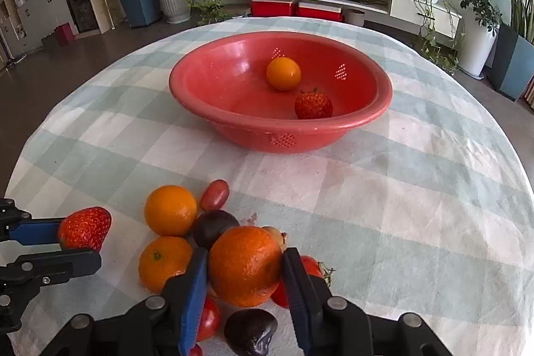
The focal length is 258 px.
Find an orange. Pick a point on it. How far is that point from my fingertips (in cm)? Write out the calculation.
Where the fingertips would meet: at (246, 260), depth: about 12.9 cm
Orange: at (245, 265), depth: about 10.9 cm
Ahead = object depth - fingertip depth = 10.9 - 12.9 = -2.0 cm
Right of the fingertips: about 0.0 cm
Down from the fingertips: about -0.3 cm
Straight-line distance = sqrt(ahead^2 + right^2 + down^2) = sqrt((-2.0)^2 + 0.0^2 + (-0.3)^2) = 2.0 cm
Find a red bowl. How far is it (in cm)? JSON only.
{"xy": [226, 96], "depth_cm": 26.1}
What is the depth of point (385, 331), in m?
0.066
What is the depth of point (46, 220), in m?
0.137
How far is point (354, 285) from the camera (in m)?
0.147
